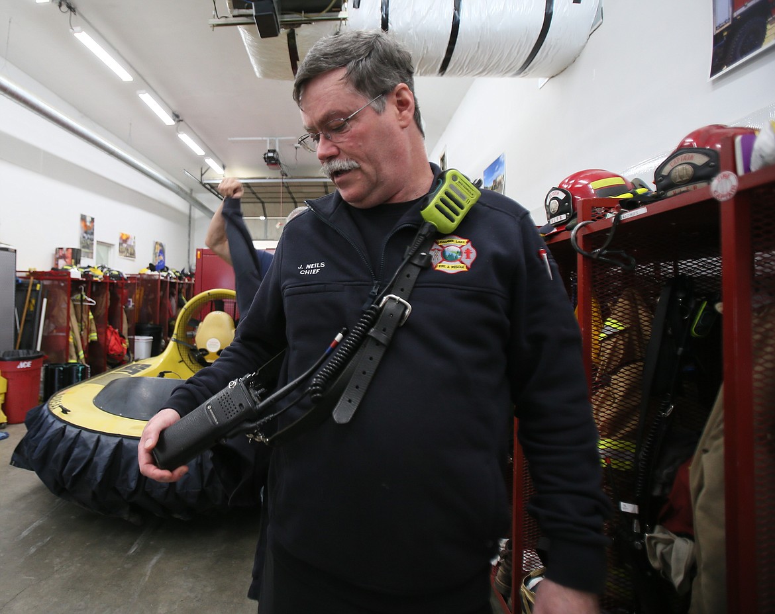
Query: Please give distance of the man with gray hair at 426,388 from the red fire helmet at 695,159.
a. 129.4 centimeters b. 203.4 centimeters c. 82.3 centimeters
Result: c.
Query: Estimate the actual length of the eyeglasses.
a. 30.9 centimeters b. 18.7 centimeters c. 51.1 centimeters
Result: b.
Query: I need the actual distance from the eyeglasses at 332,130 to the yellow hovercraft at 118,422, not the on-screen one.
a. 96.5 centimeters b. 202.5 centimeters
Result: b.
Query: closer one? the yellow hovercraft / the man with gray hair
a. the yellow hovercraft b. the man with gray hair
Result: b.
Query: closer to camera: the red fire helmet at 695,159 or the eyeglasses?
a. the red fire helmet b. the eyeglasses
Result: b.
